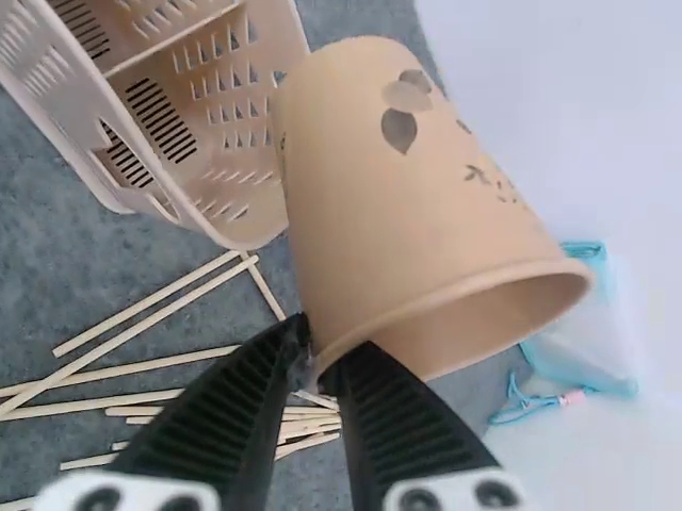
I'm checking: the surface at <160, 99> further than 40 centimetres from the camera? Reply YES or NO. NO
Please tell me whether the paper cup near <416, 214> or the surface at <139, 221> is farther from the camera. the surface at <139, 221>
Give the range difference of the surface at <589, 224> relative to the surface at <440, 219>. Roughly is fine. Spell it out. thirty-eight centimetres
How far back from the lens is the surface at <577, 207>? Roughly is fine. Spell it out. forty-eight centimetres
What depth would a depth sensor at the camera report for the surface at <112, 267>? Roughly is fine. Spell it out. thirty centimetres
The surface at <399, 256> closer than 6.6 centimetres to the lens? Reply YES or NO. NO
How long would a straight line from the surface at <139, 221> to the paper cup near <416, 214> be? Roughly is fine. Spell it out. twenty-five centimetres
